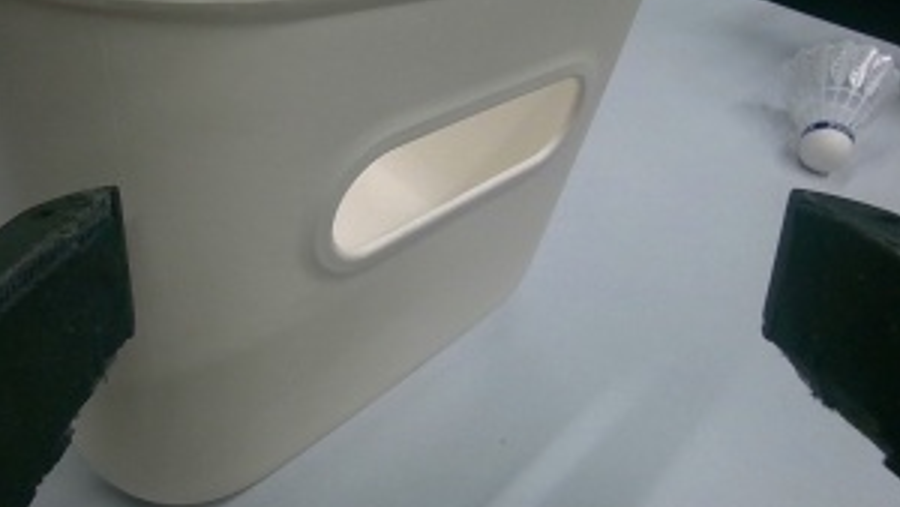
- Test: the shuttlecock width greater than 10 centimeters? True or false?
- false
- Which is the more distant of the shuttlecock and the bin?
- The shuttlecock is further.
- I want to know how far the bin seen at x=250, y=109 is from the shuttlecock seen at x=844, y=100. I need it in centimetres.
- roughly 39.5 centimeters
